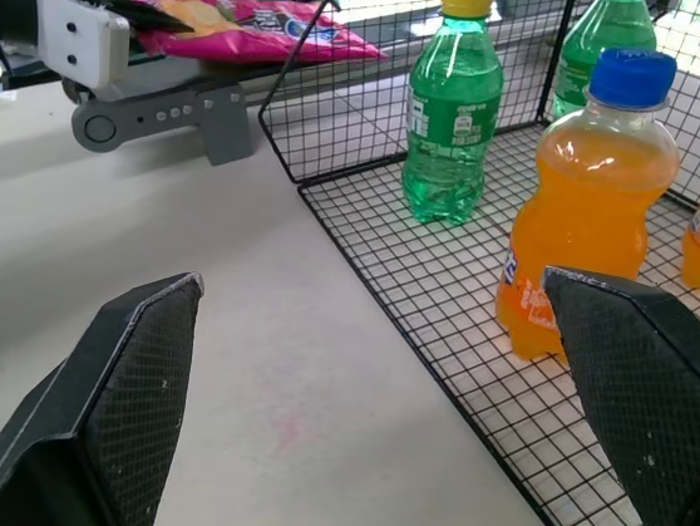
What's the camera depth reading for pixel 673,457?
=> ~6.7 cm
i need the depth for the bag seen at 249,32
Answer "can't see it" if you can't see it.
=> ~41.4 cm
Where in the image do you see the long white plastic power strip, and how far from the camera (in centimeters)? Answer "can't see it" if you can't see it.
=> can't see it
